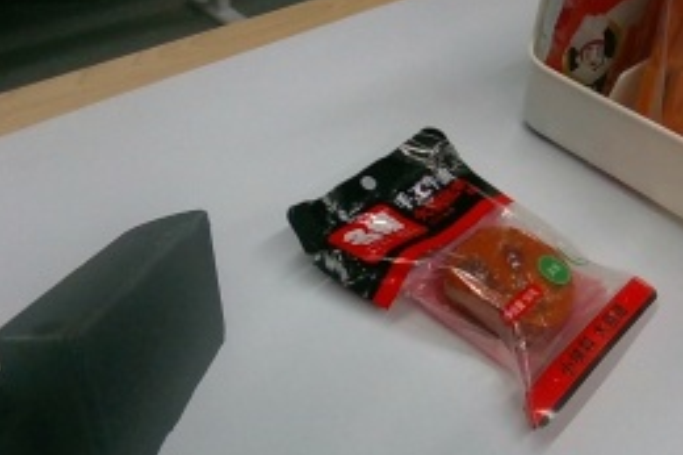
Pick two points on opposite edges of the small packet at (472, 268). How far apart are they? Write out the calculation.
True span ~ 15.1 cm
Edge pixels: (350, 179), (596, 359)
Span in pixels = sqrt((596 - 350)**2 + (359 - 179)**2) = 305 px
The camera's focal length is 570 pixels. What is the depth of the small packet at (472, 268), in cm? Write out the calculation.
Depth = focal length * true span / span in pixels = 570 * 15.1 / 305 = 28.2 cm
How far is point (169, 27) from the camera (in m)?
1.727
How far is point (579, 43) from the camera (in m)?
0.324
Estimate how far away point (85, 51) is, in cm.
159.0
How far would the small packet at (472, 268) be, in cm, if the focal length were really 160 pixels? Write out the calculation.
Depth = focal length * true span / span in pixels = 160 * 15.1 / 305 = 7.9 cm
